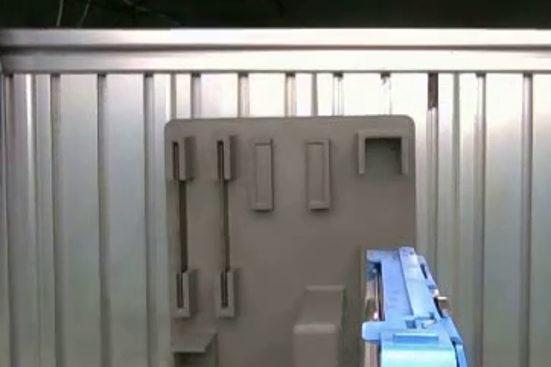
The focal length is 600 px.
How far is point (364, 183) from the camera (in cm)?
49.7
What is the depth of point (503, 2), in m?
1.321
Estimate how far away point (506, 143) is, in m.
0.507
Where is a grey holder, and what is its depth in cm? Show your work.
Pixel: (279, 204)
Opposite edges: (170, 252), (403, 246)
Apparent size = √((403 − 170)² + (252 − 246)²) = 233 px
Actual size ≈ 19.0 cm
Depth = focal length × actual size / apparent size = 600 × 19.0 / 233 = 48.9 cm
